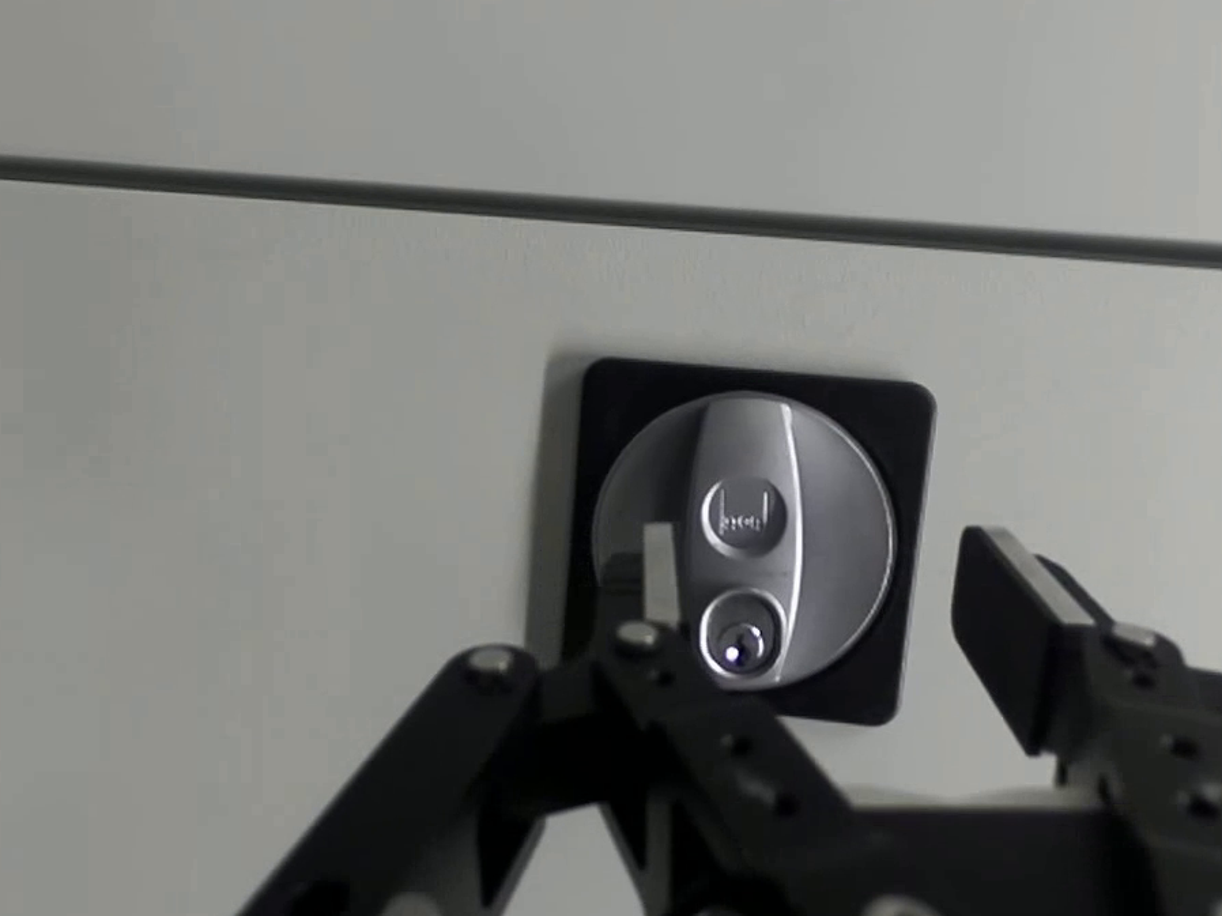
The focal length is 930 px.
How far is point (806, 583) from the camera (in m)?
0.227
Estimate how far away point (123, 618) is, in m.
0.250
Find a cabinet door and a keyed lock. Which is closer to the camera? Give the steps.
Cabinet door: pixel (192, 494), depth ≈ 24.6 cm
Keyed lock: pixel (746, 521), depth ≈ 22.1 cm
Depths: 22.1 < 24.6
Answer: keyed lock
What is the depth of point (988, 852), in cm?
8.6
